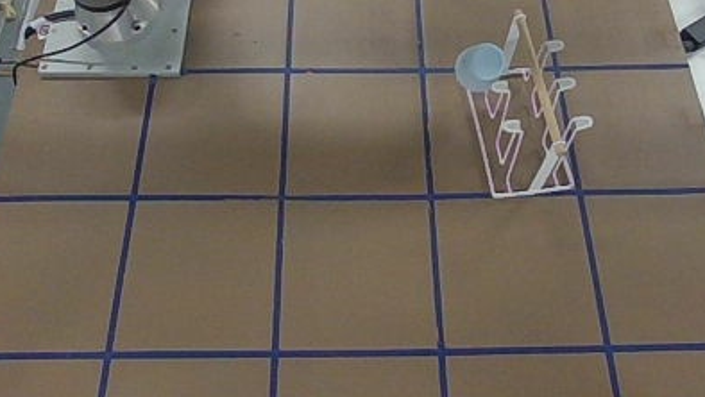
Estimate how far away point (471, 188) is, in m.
1.063
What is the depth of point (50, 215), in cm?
104.8
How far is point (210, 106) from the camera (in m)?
1.147
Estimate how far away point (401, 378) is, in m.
0.930
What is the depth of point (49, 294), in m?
0.987
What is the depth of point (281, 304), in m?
0.979
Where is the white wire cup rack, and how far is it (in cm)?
(525, 140), 111.1 cm
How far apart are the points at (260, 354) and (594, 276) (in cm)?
51.0
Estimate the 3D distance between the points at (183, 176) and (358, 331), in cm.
37.7
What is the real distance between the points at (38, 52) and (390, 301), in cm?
76.7
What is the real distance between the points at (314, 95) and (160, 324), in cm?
44.2
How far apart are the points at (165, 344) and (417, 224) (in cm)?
41.3
